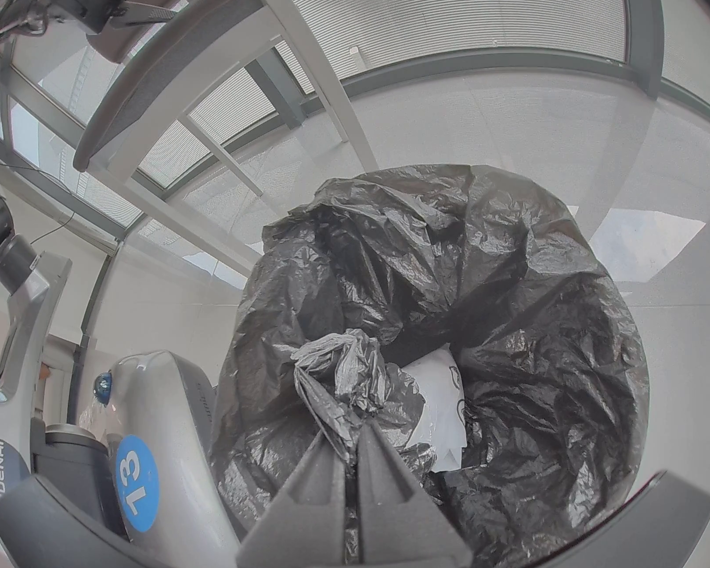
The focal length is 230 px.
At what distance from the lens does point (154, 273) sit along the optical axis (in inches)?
35.48

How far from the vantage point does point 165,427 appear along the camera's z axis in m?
0.149

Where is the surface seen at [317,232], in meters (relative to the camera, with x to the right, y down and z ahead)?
(-0.022, -0.030, 0.128)

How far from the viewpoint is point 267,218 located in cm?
62.4

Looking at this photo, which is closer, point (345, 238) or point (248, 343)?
point (248, 343)

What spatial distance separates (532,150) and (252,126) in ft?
3.759

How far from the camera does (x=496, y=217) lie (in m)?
0.095

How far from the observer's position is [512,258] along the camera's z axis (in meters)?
0.093

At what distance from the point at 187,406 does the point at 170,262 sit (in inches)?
38.25

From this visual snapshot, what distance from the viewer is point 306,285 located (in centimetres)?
11.3

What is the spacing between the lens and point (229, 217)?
738mm

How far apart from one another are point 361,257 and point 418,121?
645mm

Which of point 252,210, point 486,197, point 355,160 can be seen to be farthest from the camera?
point 252,210

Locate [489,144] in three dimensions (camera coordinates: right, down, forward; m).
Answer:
(0.302, -0.316, 0.425)

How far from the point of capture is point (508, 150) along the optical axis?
0.401m

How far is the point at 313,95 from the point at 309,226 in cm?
105.8

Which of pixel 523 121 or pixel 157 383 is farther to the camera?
pixel 523 121

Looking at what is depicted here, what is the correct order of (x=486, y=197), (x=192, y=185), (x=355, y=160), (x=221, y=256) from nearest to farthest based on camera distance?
(x=486, y=197)
(x=221, y=256)
(x=355, y=160)
(x=192, y=185)

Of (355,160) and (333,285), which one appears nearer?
(333,285)

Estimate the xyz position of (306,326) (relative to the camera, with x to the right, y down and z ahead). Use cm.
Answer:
(-2.4, 2.1, 11.0)

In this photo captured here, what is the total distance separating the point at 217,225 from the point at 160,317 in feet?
1.386

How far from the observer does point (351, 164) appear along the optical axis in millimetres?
570

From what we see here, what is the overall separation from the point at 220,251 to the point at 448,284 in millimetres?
425
